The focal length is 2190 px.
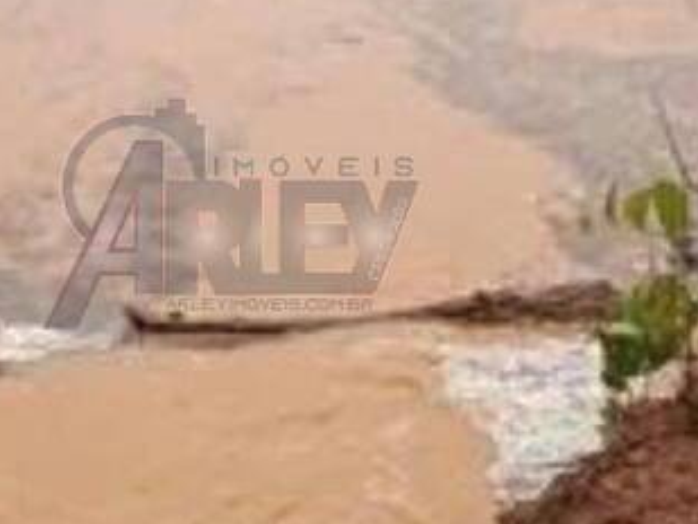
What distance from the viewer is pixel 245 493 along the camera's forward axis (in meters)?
5.42

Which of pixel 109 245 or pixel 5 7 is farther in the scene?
pixel 5 7

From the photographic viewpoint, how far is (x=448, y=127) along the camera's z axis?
7.49 meters

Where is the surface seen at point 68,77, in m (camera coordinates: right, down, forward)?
(-0.98, -0.64, 7.59)

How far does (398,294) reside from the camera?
6500 mm

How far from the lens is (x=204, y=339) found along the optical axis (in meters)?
6.18

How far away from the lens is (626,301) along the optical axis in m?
5.13

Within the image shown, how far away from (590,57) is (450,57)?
543 mm

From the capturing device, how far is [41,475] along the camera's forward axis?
544 centimetres

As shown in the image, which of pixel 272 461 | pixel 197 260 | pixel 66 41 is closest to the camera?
pixel 272 461

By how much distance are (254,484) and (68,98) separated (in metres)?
2.38

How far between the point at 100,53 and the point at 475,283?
1.92m

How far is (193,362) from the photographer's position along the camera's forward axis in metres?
6.02

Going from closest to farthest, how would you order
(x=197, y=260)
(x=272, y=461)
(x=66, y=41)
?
(x=272, y=461) → (x=197, y=260) → (x=66, y=41)

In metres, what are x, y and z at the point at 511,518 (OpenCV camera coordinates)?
(0.40, 0.62, 5.38)

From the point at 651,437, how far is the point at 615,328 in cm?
27

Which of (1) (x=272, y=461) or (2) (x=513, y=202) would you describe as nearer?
(1) (x=272, y=461)

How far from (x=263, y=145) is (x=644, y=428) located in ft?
7.80

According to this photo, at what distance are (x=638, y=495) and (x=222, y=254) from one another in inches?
80.9

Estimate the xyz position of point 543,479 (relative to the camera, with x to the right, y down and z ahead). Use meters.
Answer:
(0.49, 0.55, 5.59)

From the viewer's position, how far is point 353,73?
25.7 feet

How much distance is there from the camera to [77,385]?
19.2ft
